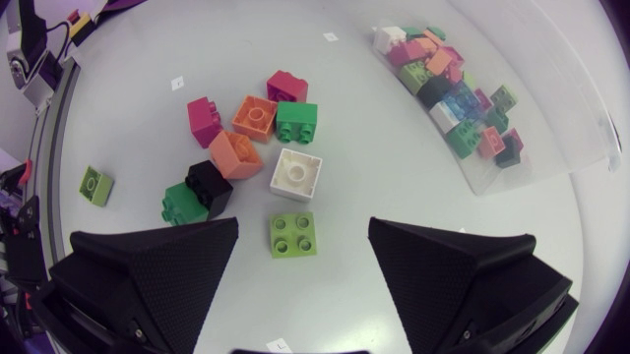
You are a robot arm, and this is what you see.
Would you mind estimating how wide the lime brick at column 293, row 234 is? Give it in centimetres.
3.1 cm or so.
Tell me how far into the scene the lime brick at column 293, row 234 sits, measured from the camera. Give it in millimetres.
150 mm or so.
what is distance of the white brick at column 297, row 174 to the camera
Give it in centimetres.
The camera is 17.1 cm from the white brick at column 297, row 174.
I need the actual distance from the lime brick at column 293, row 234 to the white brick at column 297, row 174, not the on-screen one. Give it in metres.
About 0.046 m, straight-line.
